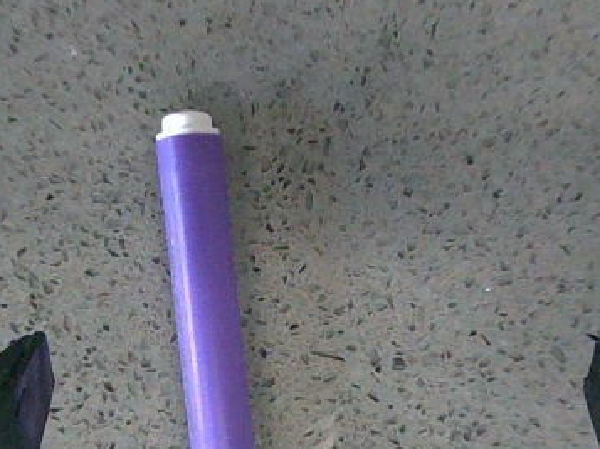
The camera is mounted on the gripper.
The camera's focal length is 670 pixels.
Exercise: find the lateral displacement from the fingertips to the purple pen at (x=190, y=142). Left: 2.3 centimeters
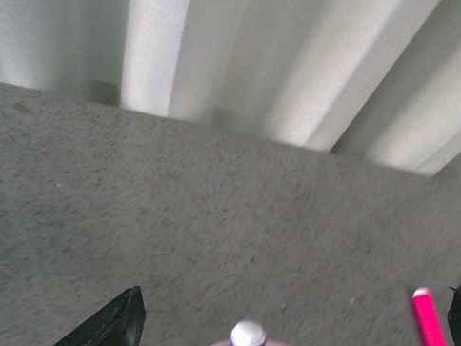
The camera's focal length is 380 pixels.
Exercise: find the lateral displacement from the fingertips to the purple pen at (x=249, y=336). Left: 1.3 centimeters
